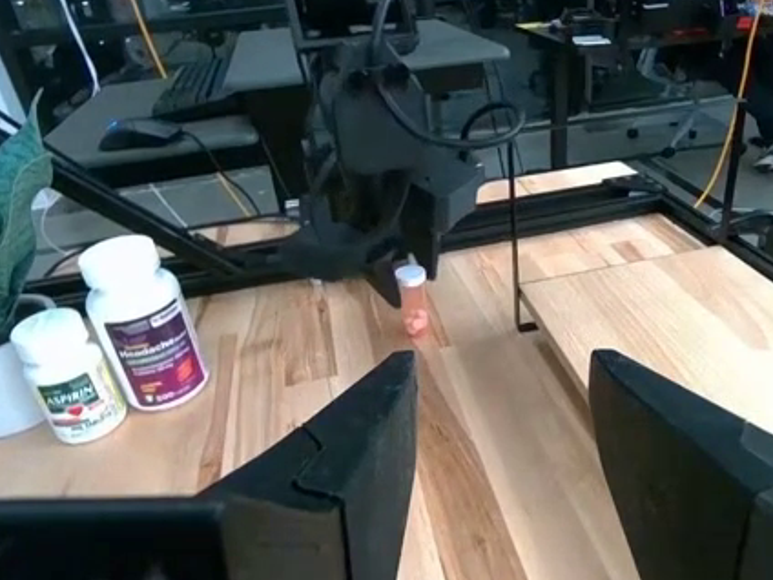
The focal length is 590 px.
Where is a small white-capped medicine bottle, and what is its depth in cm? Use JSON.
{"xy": [139, 316], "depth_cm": 42.2}
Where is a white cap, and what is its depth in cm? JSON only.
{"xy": [53, 332], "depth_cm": 41.0}
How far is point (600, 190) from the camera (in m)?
0.75
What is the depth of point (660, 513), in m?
0.08
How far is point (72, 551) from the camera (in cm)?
3.5
